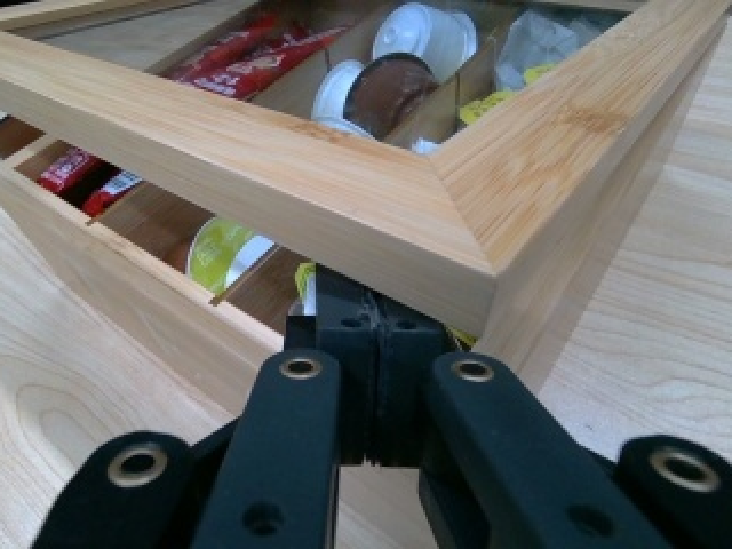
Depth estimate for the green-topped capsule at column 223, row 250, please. 7.2 in.
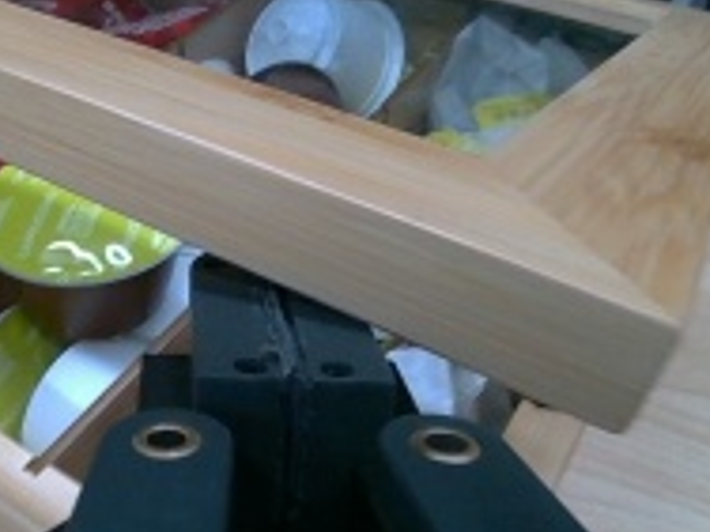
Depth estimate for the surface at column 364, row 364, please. 3.2 in.
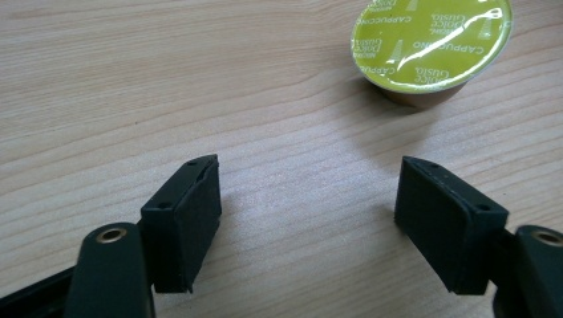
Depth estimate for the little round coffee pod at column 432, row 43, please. 4.1 in.
